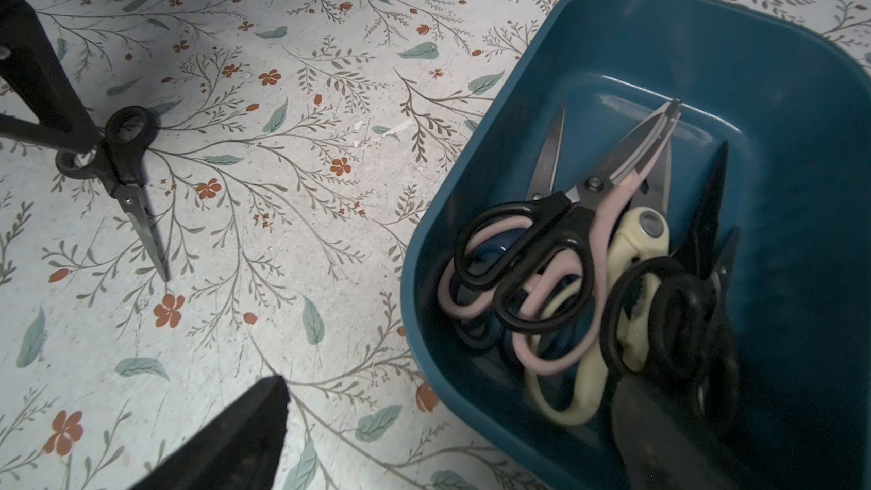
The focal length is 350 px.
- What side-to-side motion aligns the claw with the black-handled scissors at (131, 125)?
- Maybe 245 mm to the left.
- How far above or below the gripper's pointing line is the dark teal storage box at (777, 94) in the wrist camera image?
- Shift 47 mm up to line up.
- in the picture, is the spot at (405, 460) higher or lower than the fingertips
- In the picture, the spot at (405, 460) appears lower than the fingertips.
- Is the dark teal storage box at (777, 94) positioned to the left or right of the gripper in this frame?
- I'd say right.
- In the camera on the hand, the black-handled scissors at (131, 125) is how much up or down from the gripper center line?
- You need 17 mm up.
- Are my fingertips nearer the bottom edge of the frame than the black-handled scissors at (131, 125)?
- Yes.
